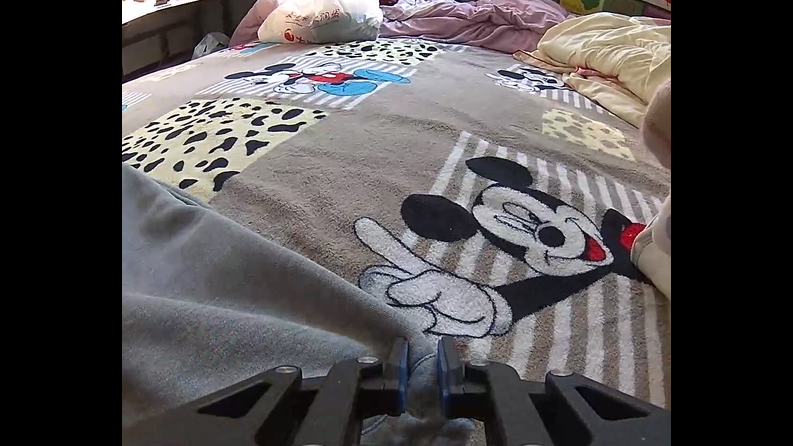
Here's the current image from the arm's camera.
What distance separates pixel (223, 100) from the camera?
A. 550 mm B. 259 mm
A
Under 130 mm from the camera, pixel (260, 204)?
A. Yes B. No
B
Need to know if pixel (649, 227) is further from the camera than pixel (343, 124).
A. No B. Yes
A
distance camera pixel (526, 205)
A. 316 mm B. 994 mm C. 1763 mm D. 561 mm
A
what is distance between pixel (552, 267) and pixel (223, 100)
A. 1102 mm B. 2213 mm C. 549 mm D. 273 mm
C
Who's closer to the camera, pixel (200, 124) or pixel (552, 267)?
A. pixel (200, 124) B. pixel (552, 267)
B
